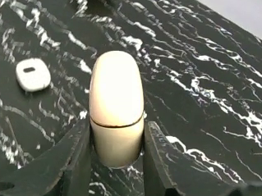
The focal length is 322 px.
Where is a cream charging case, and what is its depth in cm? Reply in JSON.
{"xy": [116, 109], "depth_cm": 12.5}
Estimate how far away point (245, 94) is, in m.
0.582
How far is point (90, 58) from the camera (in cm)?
55.5
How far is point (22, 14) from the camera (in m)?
0.594
